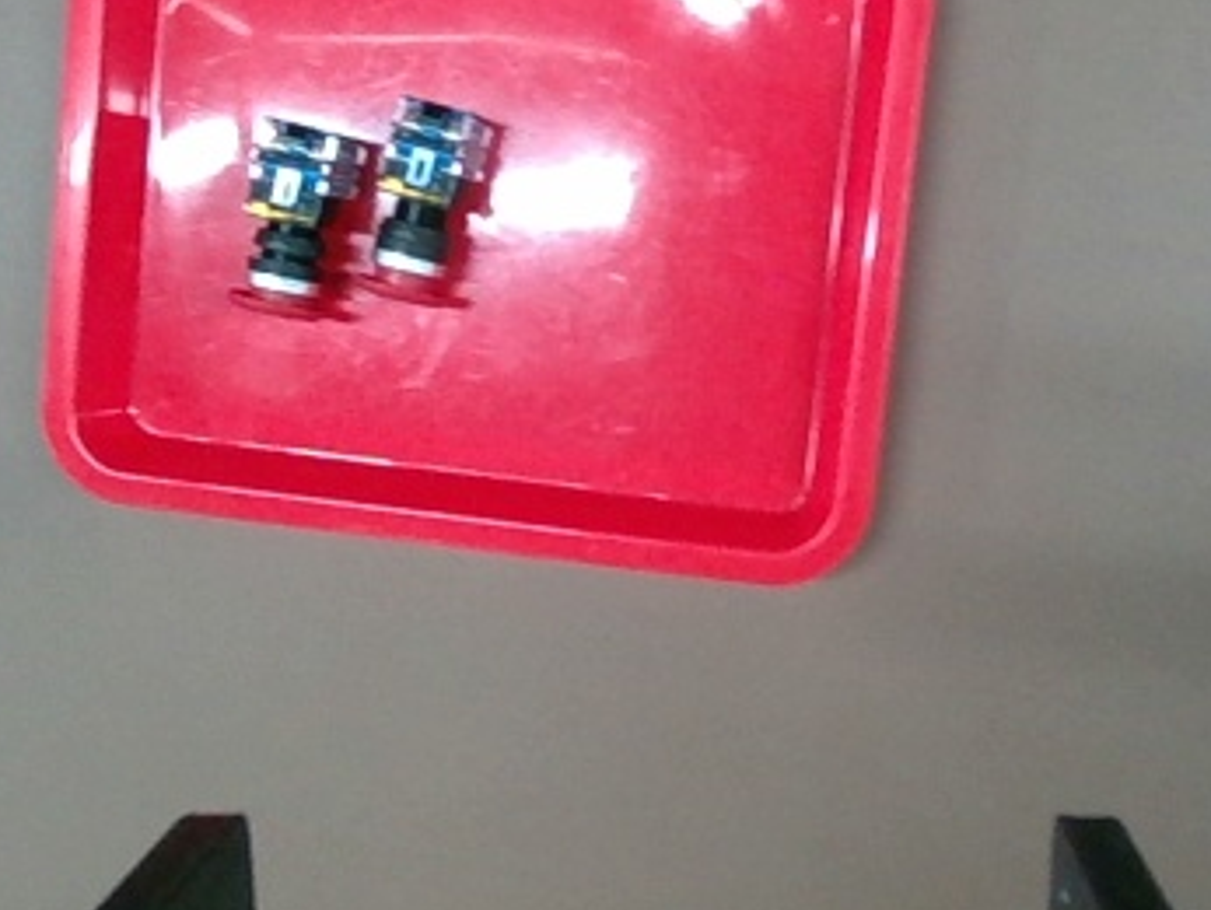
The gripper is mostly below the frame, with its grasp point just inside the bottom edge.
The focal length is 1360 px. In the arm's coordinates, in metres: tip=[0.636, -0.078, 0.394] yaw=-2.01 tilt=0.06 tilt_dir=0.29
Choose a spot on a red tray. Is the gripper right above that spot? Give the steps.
Red tray: pixel (645, 386)
Spot straight below the gripper: (756, 497)
Error right in the picture ≈ -0.045 m
Error up in the picture ≈ 0.045 m
Picture right, in the arm's axes = (cos(yaw), sin(yaw)) = (cos(-2.01), sin(-2.01)) = (-0.425, -0.905)
Picture up, in the arm's axes = (-sin(yaw), cos(yaw)) = (0.905, -0.425)
Move = error right × picture right + error up × picture up = -0.045 × (-0.425, -0.905) + 0.045 × (0.905, -0.425) = (0.060, 0.022) m
New position = tip + move = (0.636, -0.078) + (0.060, 0.022) = (0.696, -0.056) m
Distance to move = √(0.060² + 0.022²) = 0.064 m
Lined up (within 0.02 m)? 0.064 ≥ 0.02, so no
